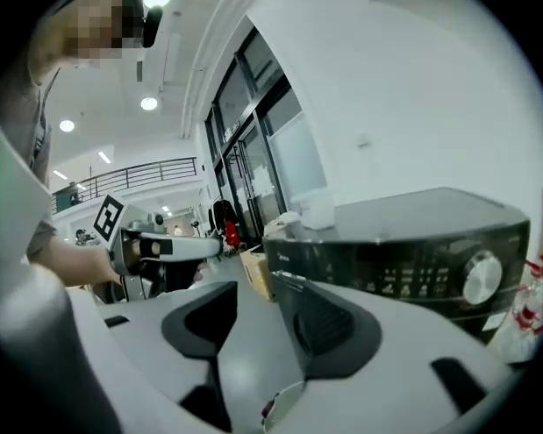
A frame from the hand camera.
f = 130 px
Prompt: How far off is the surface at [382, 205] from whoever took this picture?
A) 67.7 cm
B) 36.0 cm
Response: B

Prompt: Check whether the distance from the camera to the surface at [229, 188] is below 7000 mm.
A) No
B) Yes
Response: B

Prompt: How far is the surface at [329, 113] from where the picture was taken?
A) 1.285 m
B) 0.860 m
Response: B

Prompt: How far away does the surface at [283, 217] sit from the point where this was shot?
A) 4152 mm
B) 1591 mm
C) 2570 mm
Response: B

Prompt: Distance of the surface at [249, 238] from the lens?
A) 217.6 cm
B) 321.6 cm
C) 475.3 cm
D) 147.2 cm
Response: B

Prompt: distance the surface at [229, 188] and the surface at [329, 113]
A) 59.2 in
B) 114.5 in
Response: B

